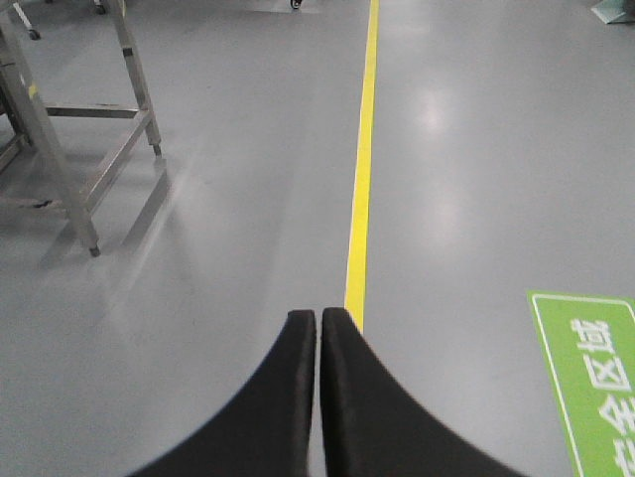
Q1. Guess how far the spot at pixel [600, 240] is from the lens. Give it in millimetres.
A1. 1567 millimetres, roughly.

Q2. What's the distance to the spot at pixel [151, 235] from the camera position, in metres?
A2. Close to 1.601 metres.

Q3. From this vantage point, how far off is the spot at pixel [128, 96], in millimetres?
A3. 2298 millimetres, roughly.

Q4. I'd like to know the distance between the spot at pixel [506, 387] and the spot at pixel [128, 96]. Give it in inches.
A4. Approximately 78.3 inches.

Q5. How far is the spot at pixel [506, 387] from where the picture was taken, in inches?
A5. The camera is 47.0 inches from the spot at pixel [506, 387].

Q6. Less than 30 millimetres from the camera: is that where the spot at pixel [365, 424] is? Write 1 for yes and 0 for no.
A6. 0

